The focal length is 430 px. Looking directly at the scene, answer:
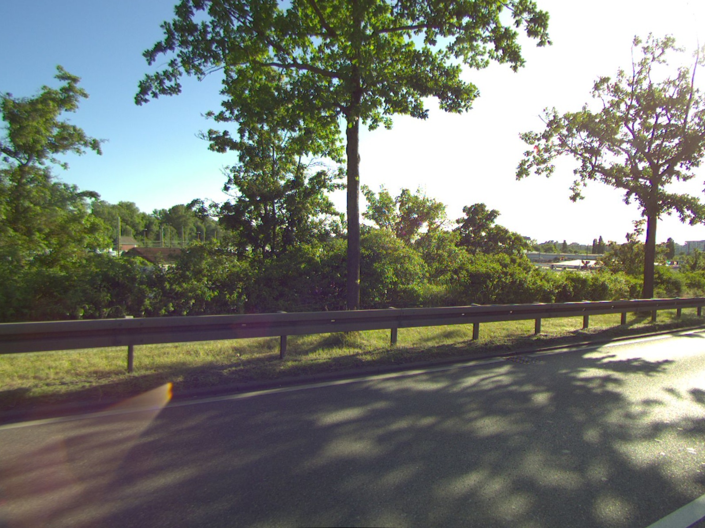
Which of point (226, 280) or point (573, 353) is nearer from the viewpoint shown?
point (573, 353)

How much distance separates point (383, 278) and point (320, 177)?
136 inches

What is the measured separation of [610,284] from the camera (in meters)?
19.6

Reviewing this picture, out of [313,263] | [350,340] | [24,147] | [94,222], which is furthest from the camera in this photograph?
[94,222]

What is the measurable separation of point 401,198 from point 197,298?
9.32 m

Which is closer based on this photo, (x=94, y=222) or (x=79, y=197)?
(x=79, y=197)

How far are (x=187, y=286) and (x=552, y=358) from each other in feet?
23.6

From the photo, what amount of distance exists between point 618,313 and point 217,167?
39.5 ft

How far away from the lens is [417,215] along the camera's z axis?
51.6 feet

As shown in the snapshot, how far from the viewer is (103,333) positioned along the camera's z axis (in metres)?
4.83

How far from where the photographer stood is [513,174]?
16.0 metres

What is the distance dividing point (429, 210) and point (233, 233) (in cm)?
713

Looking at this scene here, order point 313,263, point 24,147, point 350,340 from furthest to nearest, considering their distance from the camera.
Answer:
point 24,147 > point 313,263 > point 350,340

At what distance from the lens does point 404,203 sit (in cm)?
1662

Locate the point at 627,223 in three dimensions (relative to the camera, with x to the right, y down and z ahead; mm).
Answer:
(19455, -2772, 30888)

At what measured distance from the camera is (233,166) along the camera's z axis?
1375cm

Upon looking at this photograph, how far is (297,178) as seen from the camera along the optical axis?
41.2ft

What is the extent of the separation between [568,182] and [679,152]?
10.1 feet

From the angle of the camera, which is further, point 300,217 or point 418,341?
point 300,217

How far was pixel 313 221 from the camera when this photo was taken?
506 inches

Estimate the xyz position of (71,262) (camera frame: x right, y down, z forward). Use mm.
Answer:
(-9828, -50, 15089)

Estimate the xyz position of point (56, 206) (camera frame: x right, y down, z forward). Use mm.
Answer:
(-9424, -1769, 13722)

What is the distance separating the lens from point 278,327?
5856mm
